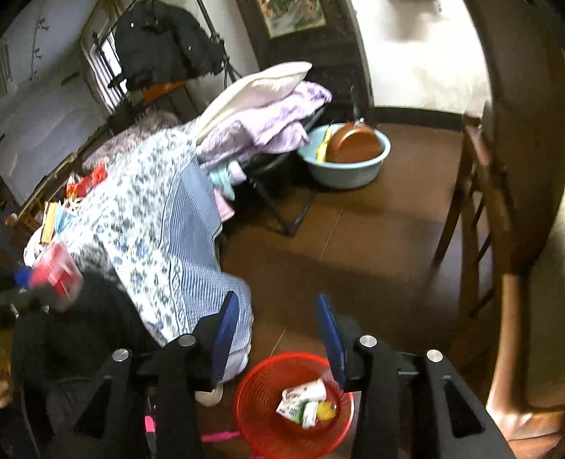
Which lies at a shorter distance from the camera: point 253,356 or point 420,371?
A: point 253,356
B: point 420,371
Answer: B
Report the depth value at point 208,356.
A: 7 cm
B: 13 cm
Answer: A
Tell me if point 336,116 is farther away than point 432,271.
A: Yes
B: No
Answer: A
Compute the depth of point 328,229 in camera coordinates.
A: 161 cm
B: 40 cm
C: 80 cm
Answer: C
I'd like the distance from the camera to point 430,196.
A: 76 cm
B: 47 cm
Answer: A
